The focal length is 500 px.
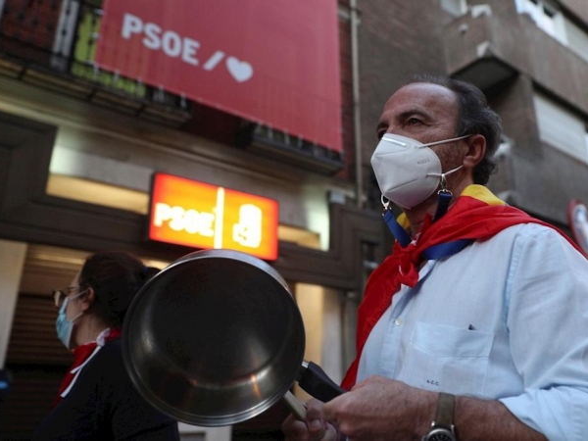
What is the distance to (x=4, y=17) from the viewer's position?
637 centimetres

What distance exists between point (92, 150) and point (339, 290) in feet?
13.2

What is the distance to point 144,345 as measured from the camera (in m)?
1.20

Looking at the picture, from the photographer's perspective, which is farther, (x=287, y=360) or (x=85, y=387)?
(x=85, y=387)

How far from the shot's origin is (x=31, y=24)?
6.56 m

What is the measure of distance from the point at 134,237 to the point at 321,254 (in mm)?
2690

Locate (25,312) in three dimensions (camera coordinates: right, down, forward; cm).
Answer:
(-345, 118, 663)

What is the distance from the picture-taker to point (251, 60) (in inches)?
281

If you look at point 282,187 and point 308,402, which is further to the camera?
point 282,187

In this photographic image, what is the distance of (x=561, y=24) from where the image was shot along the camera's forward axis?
13558 millimetres

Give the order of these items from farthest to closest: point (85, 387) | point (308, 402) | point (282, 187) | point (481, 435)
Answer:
point (282, 187) > point (85, 387) > point (308, 402) > point (481, 435)

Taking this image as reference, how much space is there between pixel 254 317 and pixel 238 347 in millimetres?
85

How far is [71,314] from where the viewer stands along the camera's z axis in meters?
2.72

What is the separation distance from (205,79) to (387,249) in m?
4.34

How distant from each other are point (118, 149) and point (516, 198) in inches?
291

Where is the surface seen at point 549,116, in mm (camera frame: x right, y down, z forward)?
(6391, -2612, 12053)

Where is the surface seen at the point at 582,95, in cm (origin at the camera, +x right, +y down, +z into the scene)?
(779, -337, 1294)

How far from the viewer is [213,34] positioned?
6.87 metres

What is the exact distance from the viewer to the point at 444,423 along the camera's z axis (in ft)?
3.28

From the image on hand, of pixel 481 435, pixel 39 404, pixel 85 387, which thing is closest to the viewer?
pixel 481 435

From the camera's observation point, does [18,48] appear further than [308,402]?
Yes

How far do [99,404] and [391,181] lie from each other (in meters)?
1.53

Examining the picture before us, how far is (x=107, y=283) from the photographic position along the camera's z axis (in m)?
2.60
